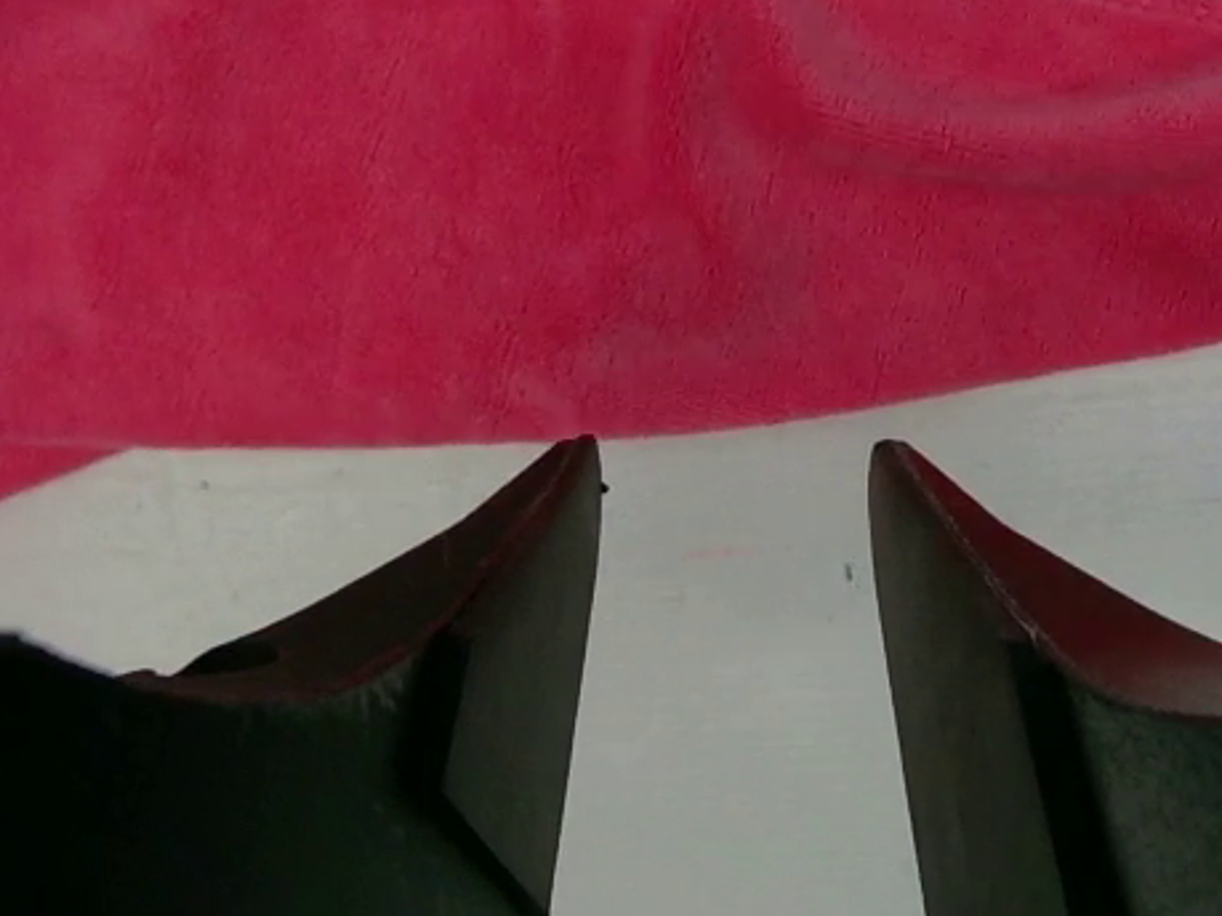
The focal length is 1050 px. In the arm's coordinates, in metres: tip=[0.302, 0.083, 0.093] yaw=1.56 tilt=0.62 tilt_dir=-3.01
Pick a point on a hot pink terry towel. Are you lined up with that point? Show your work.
Hot pink terry towel: at (382, 62)
Going straight down, the gripper lands at: (773, 329)
Gap right in the image ≈ -0.081 m
Gap up in the image ≈ 0.056 m
Image right, in the arm's axes = (cos(yaw), sin(yaw)) = (cos(1.56), sin(1.56)) = (0.011, 1.000)
Image up, in the arm's axes = (-sin(yaw), cos(yaw)) = (-1.000, 0.011)
Move = gap right × image right + gap up × image up = -0.081 × (0.011, 1.000) + 0.056 × (-1.000, 0.011) = (-0.057, -0.080) m
New position = tip + move = (0.302, 0.083) + (-0.057, -0.080) = (0.245, 0.003) m
Distance to move = √((-0.057)² + (-0.080)²) = 0.098 m
Lined up (within 0.02 m)? 0.098 ≥ 0.02, so no
